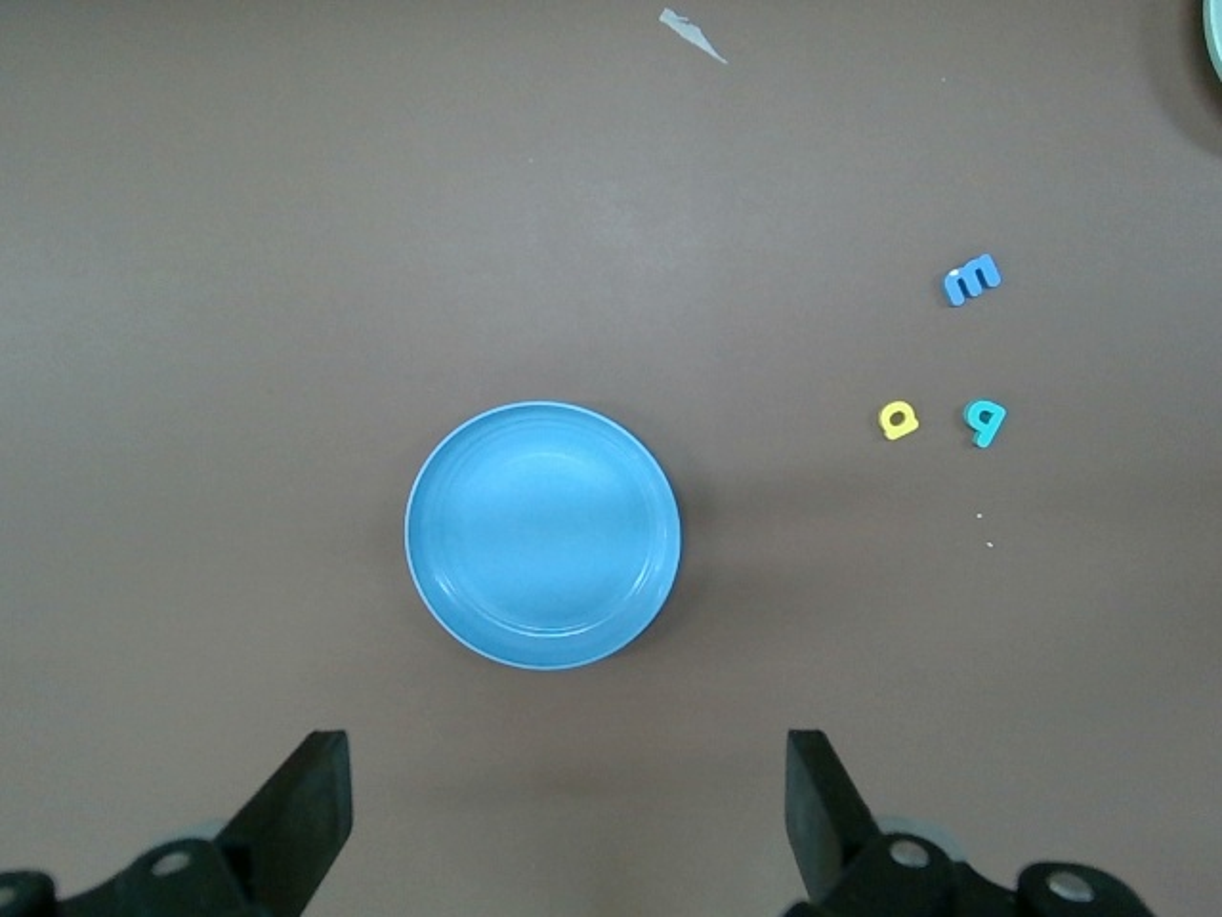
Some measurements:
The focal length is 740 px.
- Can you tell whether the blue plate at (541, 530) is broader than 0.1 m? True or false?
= true
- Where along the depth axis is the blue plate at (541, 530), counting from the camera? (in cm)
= 54.6
